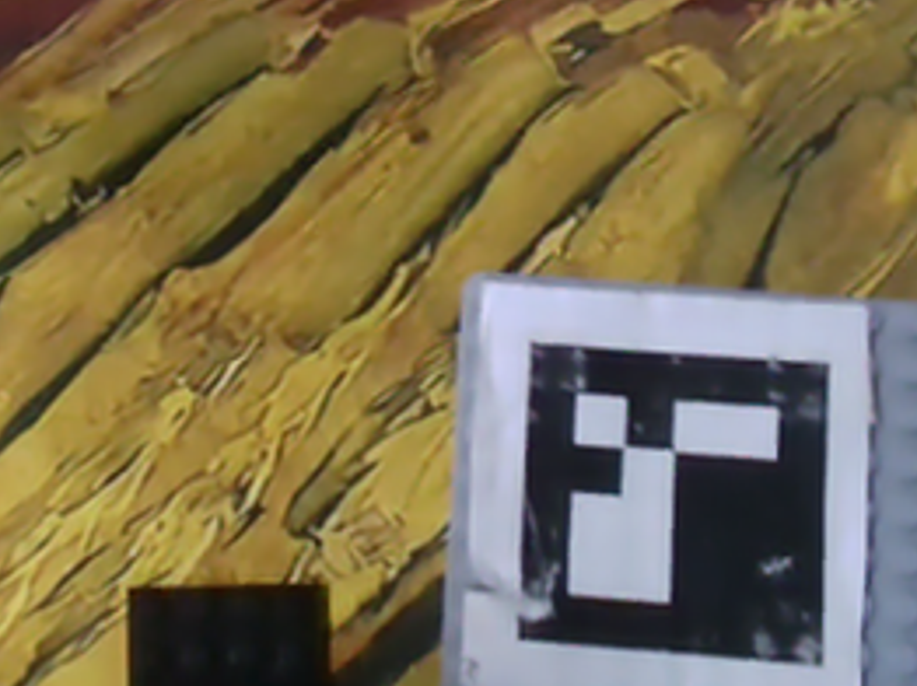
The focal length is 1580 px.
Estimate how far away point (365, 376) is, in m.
0.27
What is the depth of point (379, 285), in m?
0.27
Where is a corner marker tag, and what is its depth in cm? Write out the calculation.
Position in the image: (659, 428)
Edge pixels: (457, 495), (866, 515)
Span in pixels = √((866 − 457)² + (515 − 495)²) = 409 px
Physical span ≈ 6.7 cm
Distance = focal length × physical span / span in pixels = 1580 × 6.7 / 409 = 25.9 cm
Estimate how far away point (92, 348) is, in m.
0.27
